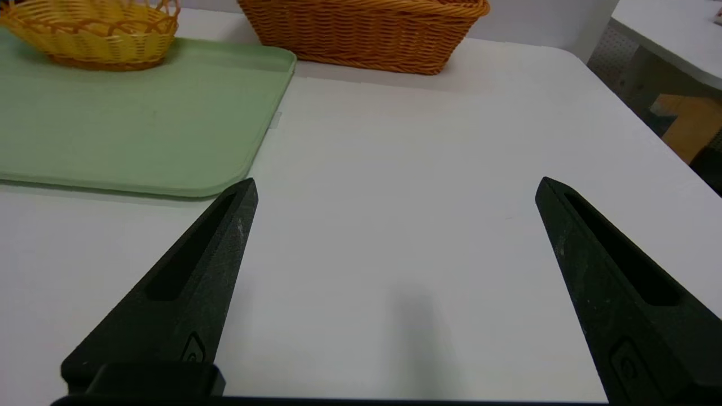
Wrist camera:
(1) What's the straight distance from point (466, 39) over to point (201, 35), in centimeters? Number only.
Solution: 38
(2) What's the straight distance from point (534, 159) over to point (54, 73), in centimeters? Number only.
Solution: 48
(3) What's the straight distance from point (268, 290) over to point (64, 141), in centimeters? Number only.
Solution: 22
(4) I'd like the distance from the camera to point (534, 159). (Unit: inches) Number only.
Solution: 13
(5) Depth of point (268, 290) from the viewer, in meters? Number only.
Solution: 0.21
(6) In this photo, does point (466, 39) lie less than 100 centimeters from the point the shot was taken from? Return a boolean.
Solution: true
